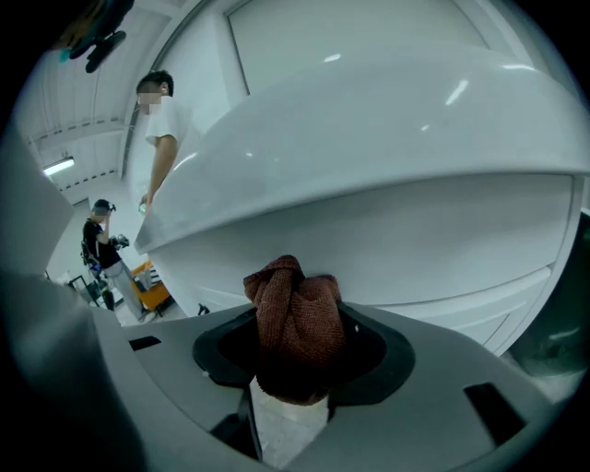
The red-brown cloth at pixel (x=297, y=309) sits 76 millimeters from the camera.
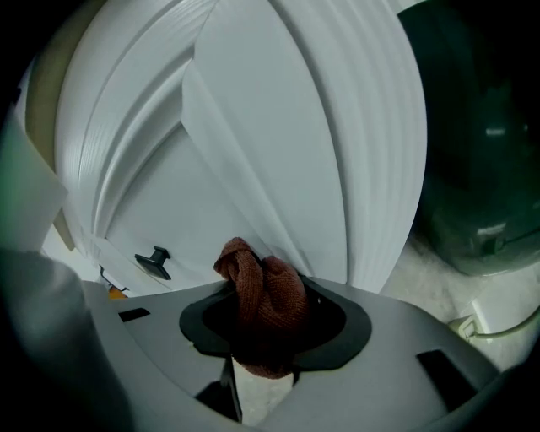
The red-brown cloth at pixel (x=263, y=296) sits 77 millimeters from the camera.
